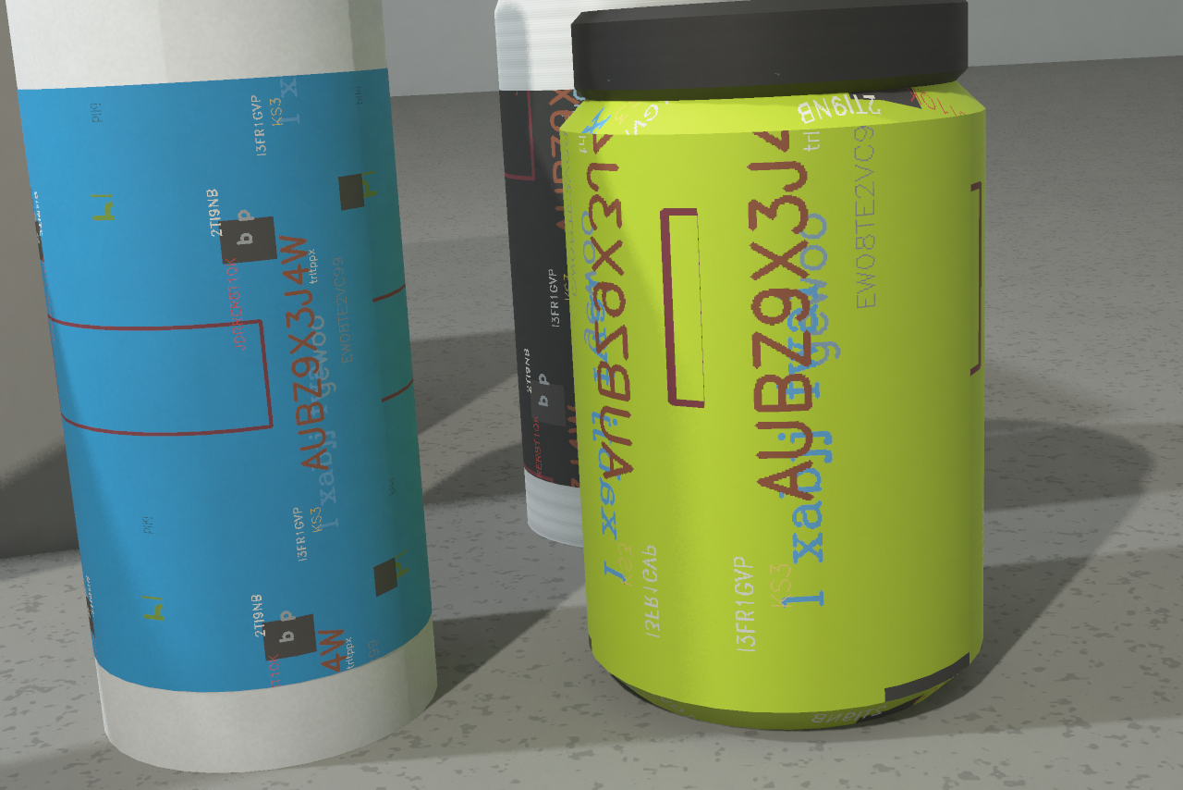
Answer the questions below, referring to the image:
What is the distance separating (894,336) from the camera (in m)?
0.250

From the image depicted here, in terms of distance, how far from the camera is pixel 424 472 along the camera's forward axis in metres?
0.443

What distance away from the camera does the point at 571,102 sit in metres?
0.345

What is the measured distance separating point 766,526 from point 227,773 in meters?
0.102

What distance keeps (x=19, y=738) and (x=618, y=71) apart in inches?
6.39

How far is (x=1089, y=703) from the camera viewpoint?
27.3 cm

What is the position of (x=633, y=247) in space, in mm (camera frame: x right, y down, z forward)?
(7, -24, 254)

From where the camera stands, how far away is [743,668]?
262mm

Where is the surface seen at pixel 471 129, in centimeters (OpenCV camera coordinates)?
(-16.5, -36.4, 211.9)

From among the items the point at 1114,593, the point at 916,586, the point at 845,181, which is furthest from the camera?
the point at 1114,593

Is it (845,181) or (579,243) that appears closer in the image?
(845,181)

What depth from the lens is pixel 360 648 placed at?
0.268 metres

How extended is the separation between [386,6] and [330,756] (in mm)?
3512

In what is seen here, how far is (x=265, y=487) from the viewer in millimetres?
254

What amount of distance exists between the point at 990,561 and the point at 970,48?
339.0cm

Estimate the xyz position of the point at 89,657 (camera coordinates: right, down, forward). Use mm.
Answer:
(-104, 54, 319)

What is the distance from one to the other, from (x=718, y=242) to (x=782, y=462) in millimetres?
38

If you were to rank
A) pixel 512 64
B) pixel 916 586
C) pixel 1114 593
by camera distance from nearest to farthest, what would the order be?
1. pixel 916 586
2. pixel 1114 593
3. pixel 512 64

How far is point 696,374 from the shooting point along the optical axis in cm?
25.2

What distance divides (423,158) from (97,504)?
1.411 meters

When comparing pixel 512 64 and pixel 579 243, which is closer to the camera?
pixel 579 243

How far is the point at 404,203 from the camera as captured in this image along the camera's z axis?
1196 millimetres

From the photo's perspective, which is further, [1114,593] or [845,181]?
[1114,593]
